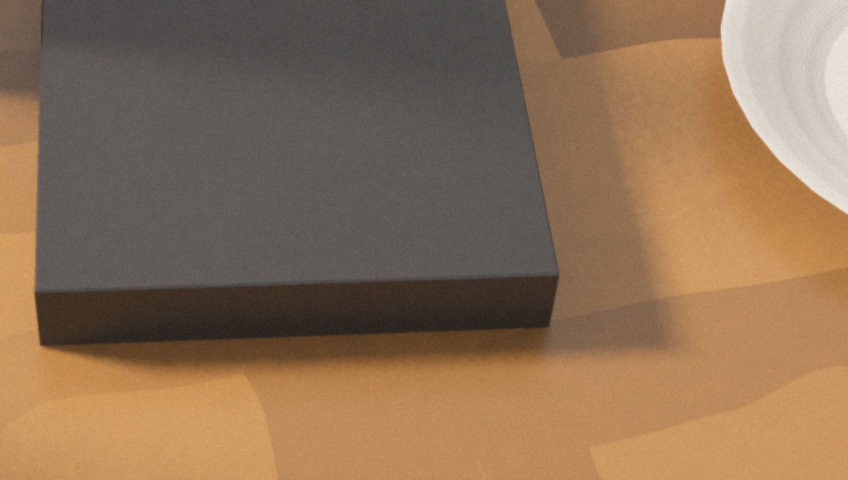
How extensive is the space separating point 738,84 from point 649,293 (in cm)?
10.9

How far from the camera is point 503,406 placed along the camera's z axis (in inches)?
29.41

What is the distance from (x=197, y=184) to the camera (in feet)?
2.51

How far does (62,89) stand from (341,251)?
13.8cm

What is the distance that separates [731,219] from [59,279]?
278 millimetres

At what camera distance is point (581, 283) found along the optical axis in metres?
0.79

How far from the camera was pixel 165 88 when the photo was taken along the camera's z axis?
79.7 centimetres

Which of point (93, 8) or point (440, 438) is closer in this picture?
point (440, 438)

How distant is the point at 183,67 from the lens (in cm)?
80.6

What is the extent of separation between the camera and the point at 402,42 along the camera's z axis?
0.82 meters

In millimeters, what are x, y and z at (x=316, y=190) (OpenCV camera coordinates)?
(-42, -19, 767)

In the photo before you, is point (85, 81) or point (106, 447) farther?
point (85, 81)

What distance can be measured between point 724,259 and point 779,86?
9.5cm

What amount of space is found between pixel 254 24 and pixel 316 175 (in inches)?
3.49

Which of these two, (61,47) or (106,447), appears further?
(61,47)

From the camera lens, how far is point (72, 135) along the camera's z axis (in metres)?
0.78

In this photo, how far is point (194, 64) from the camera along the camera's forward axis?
2.649 feet

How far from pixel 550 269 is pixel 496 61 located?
113mm

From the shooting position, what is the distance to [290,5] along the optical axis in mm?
835

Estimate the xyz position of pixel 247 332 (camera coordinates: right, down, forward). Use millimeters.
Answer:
(-67, 35, 755)

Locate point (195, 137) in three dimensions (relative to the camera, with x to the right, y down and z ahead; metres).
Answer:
(-0.090, -0.040, 0.781)
